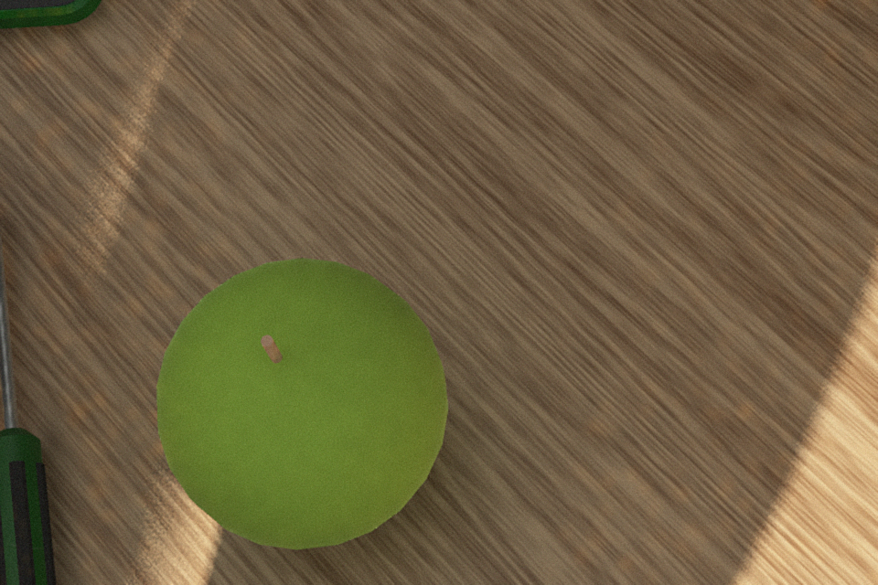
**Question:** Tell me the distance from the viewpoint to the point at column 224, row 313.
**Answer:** 33.2 centimeters

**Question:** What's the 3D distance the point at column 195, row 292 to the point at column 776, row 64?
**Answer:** 16.5 centimeters

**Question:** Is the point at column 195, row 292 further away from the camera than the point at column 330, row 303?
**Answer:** Yes

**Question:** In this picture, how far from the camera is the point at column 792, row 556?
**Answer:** 35.7 centimeters

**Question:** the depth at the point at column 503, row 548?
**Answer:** 36.5 centimeters

